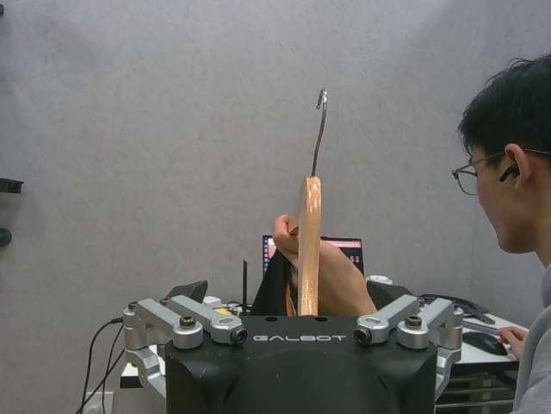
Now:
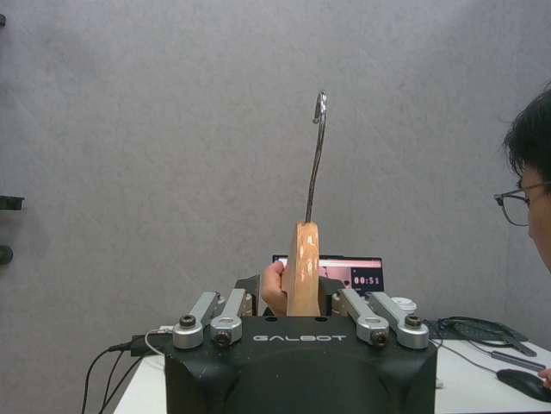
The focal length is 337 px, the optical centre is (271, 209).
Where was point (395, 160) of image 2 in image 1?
[373, 151]
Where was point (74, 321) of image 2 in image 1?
[72, 300]
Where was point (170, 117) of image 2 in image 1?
[165, 107]
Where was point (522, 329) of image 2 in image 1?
[484, 304]
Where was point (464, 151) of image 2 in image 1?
[435, 144]
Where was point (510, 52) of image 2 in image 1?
[475, 55]
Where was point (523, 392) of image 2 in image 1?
[481, 349]
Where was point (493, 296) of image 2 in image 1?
[460, 275]
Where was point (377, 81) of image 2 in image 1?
[357, 78]
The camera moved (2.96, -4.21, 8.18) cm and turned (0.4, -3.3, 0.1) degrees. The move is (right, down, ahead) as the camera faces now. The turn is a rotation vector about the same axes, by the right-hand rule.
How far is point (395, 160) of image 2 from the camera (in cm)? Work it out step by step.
Match in image 1: (373, 151)
Lens distortion: small
Corrected for the turn = (373, 151) rotated by (-0.4, 3.3, -0.1) degrees = (394, 152)
Shift in y = 152 - 160 = -8 px, too small to triangulate
Depth: about 114.7 cm
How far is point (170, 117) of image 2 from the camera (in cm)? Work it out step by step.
Match in image 1: (165, 107)
Lens distortion: small
Corrected for the turn = (165, 107) rotated by (-0.4, 3.3, -0.1) degrees = (186, 111)
Shift in x = 186 - 170 = 16 px
Pixels from centre = 186 - 271 = -85 px
Depth = (focal length * move right - pixels from centre * move ahead) / shift = (337 * 2.96 - (-85) * 8.18) / 16 = (997.52 - (-695.3)) / 16 = 1692.82 / 16 = 105.8 cm
